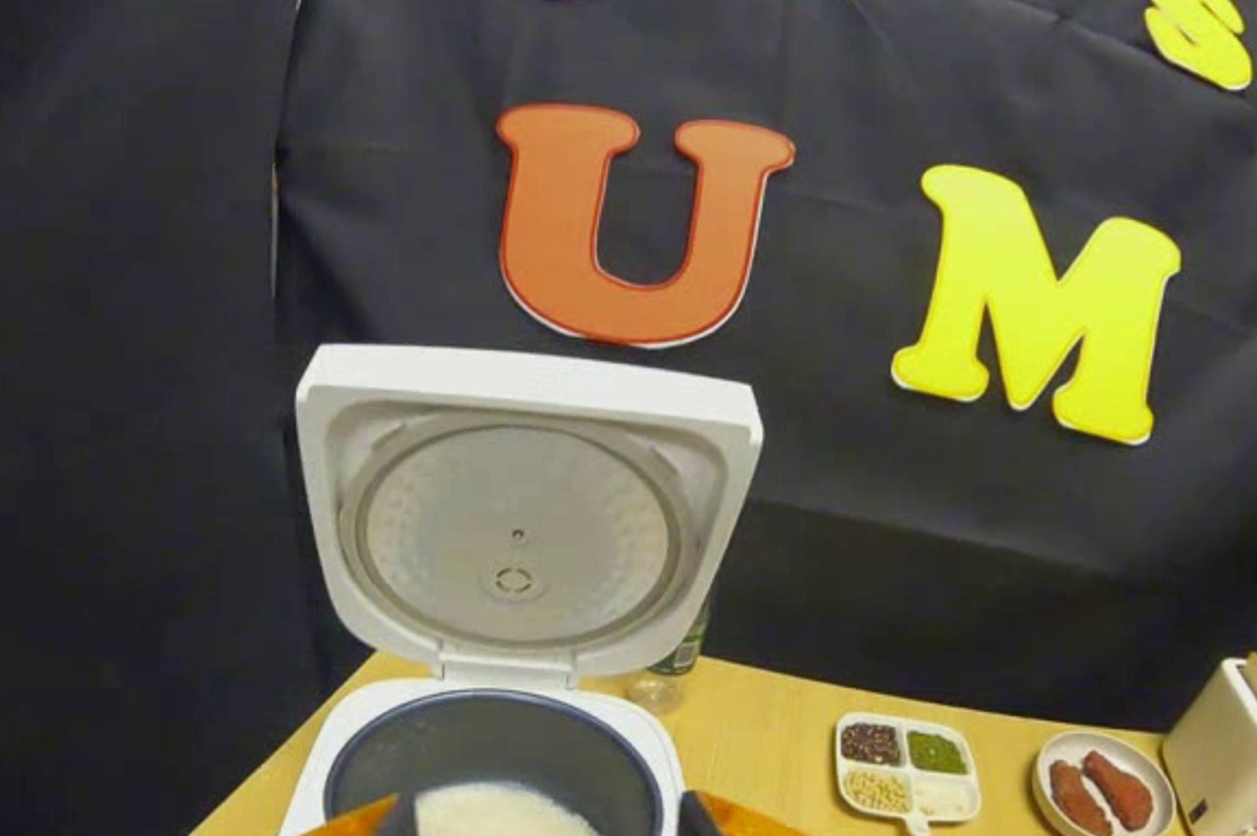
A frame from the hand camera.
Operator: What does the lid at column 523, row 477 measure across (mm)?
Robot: About 223 millimeters across.
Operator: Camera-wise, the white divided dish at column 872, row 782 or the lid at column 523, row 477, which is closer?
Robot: That's the lid.
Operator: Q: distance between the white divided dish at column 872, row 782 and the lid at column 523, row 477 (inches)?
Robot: Somewhere around 17.4 inches.
